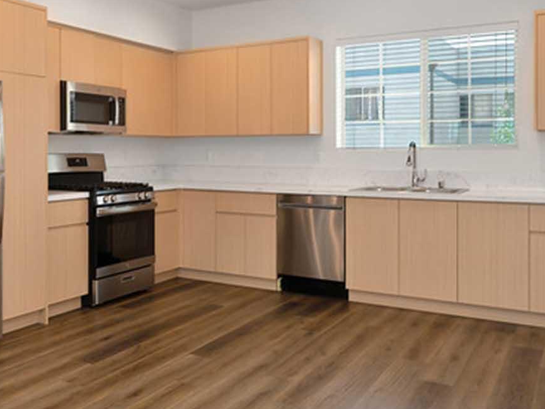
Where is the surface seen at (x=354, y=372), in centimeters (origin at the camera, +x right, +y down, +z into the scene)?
(42, 91, 359)

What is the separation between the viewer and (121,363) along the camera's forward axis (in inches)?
140

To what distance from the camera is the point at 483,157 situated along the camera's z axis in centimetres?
525

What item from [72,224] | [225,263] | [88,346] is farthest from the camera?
[225,263]

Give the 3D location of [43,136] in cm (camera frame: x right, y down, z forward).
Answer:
(-164, -49, 420)

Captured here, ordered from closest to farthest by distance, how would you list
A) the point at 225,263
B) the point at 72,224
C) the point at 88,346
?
the point at 88,346, the point at 72,224, the point at 225,263

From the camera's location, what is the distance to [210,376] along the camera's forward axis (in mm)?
3435

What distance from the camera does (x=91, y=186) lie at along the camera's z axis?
508cm

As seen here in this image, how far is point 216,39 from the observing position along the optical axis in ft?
20.8

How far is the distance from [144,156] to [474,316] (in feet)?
10.9

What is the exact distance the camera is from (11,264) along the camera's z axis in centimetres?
399

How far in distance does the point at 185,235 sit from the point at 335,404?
2957mm

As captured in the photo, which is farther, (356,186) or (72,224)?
(356,186)

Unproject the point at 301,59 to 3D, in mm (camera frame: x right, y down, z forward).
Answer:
(222, -1307, 5505)

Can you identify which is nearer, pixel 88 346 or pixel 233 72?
pixel 88 346

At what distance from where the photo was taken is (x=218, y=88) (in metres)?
5.92

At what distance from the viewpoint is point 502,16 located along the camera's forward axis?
5109 millimetres

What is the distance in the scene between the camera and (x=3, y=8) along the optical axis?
3823 millimetres

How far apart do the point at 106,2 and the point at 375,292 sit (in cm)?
333

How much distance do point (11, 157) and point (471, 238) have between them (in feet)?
10.7

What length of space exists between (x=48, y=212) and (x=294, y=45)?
262 centimetres

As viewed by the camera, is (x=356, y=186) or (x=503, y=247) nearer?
(x=503, y=247)

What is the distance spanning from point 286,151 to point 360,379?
2.93m
